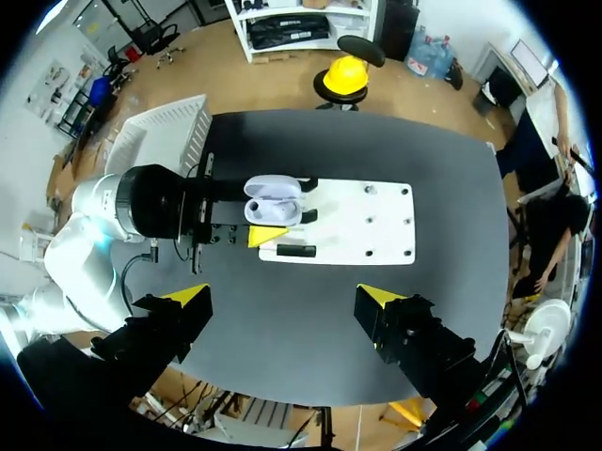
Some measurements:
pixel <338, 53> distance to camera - 140.6 centimetres
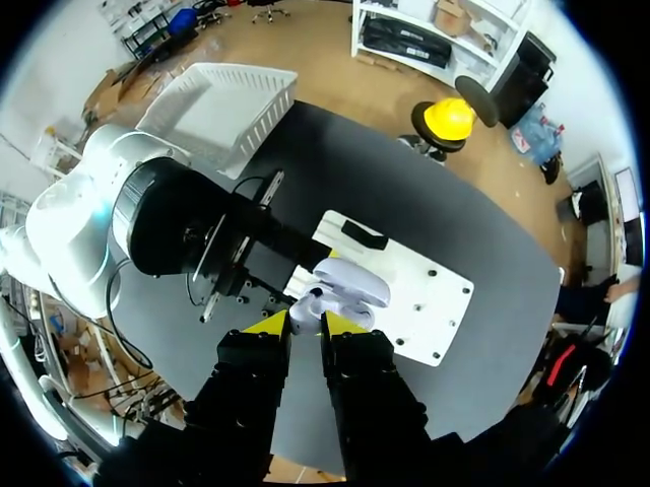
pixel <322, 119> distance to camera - 38.3 centimetres
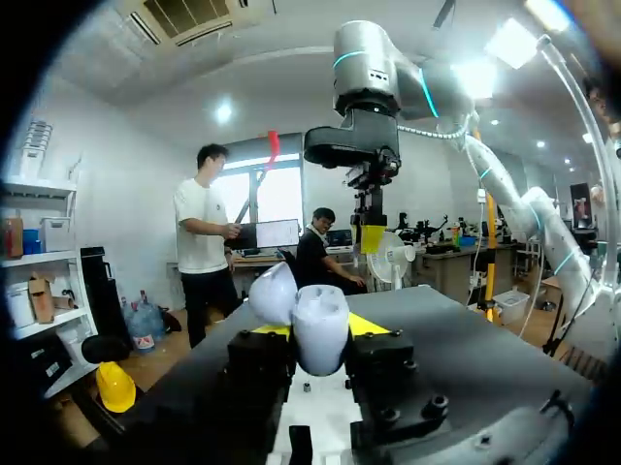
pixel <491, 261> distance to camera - 75.9 centimetres
